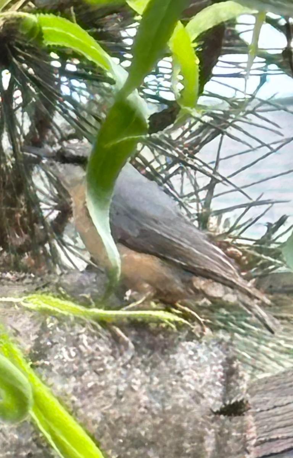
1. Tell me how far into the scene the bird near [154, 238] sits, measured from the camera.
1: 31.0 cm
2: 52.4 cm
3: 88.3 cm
1: 31.0 cm
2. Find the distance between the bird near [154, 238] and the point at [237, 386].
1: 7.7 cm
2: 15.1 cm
1: 7.7 cm
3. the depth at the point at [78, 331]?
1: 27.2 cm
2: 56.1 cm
1: 27.2 cm
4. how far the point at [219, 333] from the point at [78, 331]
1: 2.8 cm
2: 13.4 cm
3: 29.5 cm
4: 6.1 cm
4: 6.1 cm
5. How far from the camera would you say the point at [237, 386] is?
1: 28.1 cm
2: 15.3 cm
1: 28.1 cm
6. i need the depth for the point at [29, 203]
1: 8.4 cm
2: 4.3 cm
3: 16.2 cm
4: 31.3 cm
4: 31.3 cm
